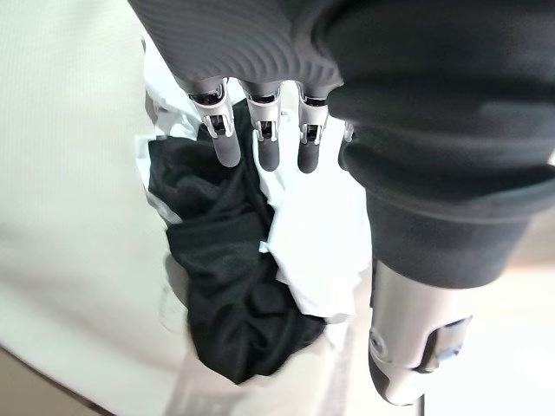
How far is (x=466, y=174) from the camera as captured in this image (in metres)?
0.048

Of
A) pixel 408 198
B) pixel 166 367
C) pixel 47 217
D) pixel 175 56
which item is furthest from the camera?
pixel 166 367

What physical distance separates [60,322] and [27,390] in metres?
0.106

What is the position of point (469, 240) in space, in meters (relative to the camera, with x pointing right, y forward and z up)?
(0.036, 0.053, -0.003)

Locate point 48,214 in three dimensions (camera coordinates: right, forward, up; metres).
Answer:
(-0.215, 0.240, 0.008)

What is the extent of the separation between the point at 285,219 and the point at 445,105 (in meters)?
0.255

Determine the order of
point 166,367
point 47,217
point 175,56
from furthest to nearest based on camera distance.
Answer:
point 166,367
point 47,217
point 175,56

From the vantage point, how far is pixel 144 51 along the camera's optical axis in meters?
0.299

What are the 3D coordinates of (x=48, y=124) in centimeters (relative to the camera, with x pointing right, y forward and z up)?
(-21.3, 23.7, 8.8)

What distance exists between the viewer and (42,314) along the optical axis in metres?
0.277

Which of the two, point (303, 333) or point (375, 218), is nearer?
point (375, 218)

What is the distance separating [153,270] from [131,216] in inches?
2.45

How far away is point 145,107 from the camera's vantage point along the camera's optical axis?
0.289 m

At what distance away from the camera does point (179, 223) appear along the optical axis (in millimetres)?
281

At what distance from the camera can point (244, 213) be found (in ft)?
0.936

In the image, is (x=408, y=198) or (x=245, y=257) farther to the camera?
(x=245, y=257)

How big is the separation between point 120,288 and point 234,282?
0.118 m

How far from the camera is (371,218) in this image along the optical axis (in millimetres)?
68

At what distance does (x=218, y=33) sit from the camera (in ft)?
0.208

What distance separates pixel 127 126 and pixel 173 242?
0.436 ft

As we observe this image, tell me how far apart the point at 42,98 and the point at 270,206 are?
0.751 ft

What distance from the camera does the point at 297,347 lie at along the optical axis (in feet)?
1.089
